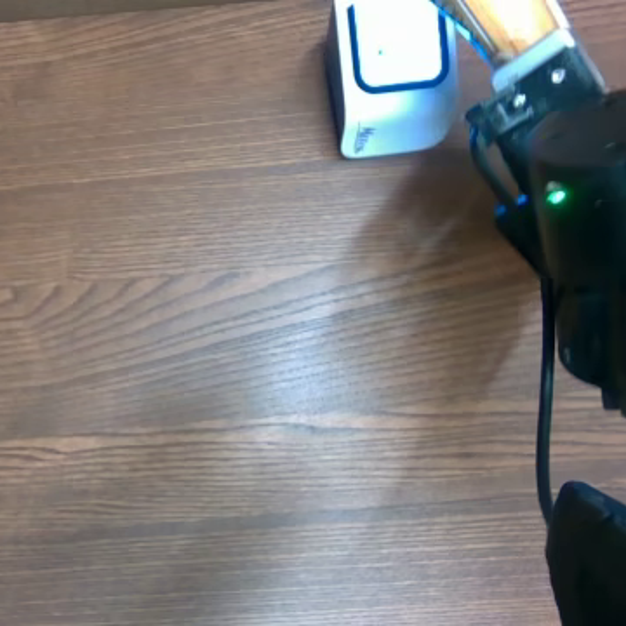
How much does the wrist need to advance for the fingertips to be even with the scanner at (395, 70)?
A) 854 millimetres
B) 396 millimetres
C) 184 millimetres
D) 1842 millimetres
B

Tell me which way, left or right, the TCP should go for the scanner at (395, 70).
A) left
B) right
B

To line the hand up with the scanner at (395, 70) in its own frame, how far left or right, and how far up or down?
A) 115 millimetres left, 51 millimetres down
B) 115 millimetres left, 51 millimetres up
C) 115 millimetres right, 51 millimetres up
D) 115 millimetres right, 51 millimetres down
C

